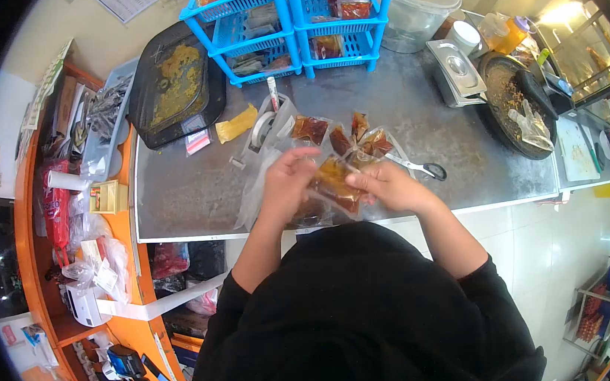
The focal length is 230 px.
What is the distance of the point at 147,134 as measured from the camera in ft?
2.093

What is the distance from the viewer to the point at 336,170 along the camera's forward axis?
324mm

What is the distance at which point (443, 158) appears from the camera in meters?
0.519

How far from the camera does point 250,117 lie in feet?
1.946

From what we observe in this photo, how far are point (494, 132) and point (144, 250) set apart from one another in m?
1.268

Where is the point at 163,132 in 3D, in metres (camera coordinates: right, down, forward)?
(-0.469, -0.194, 0.633)

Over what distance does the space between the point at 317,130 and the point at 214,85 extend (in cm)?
35.8

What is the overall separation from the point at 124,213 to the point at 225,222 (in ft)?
1.528

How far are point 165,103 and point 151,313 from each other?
2.469ft

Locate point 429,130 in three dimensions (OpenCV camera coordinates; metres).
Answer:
(0.328, -0.163, 0.531)

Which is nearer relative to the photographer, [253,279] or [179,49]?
[253,279]

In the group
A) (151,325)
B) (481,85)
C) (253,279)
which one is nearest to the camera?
(253,279)

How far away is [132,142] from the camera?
0.702 m

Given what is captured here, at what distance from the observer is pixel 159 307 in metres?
0.670

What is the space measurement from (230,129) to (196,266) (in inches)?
45.67

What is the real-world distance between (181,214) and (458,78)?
847 millimetres

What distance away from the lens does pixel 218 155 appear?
1.963ft

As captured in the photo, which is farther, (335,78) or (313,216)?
(335,78)

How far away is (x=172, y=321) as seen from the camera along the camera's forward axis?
1083 mm

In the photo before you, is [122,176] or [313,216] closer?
[313,216]

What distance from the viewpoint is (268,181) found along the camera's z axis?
1.105 feet

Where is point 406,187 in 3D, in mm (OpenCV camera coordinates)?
(141, -5, 299)

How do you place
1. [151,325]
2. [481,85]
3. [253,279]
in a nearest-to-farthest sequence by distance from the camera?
[253,279], [481,85], [151,325]
